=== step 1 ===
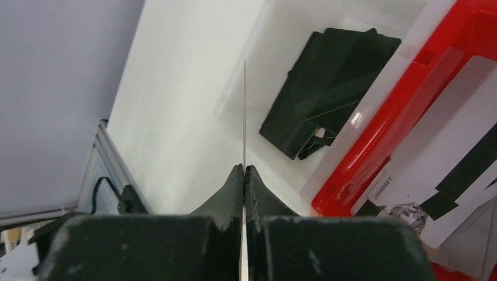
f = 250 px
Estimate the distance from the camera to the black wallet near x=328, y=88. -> 22.5 centimeters
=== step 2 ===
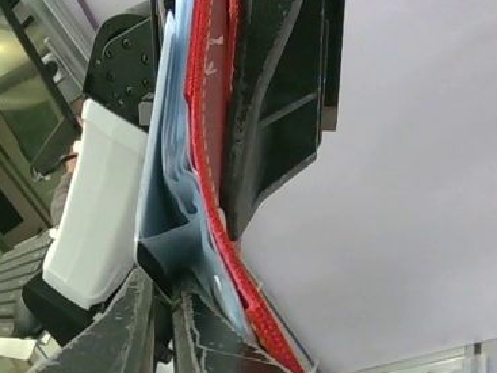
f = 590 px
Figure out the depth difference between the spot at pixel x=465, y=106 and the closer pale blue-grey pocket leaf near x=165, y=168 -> 48.3 centimeters
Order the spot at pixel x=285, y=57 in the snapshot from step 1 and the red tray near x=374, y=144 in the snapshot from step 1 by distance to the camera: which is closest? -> the red tray near x=374, y=144 in the snapshot from step 1
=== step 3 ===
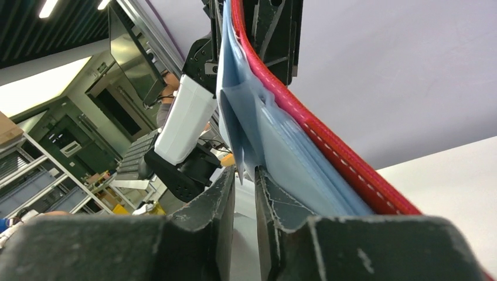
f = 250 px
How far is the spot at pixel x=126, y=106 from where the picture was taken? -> 515.8 centimeters
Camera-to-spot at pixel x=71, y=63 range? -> 398.6 centimeters
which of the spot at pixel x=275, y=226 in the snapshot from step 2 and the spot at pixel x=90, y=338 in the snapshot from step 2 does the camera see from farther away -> the spot at pixel x=275, y=226 in the snapshot from step 2
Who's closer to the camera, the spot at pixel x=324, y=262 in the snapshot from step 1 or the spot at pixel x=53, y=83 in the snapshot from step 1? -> the spot at pixel x=324, y=262 in the snapshot from step 1
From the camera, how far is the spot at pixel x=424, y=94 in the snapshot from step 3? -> 56.5 centimeters
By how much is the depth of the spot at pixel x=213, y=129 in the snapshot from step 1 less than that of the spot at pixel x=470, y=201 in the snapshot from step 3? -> 10.5 centimeters
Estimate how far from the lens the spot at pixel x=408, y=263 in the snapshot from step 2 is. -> 72.5 centimeters
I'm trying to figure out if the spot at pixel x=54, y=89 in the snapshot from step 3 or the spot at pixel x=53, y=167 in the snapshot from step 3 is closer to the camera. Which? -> the spot at pixel x=53, y=167 in the snapshot from step 3
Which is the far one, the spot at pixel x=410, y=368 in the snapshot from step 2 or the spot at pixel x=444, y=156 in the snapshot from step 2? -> the spot at pixel x=410, y=368 in the snapshot from step 2
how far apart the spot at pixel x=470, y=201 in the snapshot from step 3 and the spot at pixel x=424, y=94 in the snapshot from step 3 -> 24.2 centimeters
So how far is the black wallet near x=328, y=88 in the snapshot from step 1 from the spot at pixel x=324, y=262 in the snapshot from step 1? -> 21.4 centimeters
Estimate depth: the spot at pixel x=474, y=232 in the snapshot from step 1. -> 16.3 centimeters
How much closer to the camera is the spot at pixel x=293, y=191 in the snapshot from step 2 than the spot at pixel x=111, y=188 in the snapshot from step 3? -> 356.6 centimeters
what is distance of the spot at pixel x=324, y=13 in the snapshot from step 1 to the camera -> 23.0 centimeters
